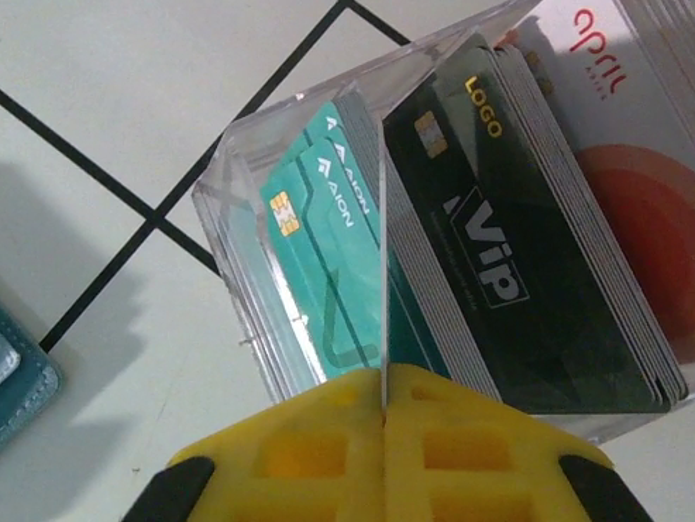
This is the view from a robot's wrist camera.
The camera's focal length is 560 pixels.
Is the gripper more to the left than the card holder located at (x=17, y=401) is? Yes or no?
no
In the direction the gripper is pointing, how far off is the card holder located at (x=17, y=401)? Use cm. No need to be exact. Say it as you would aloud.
five centimetres
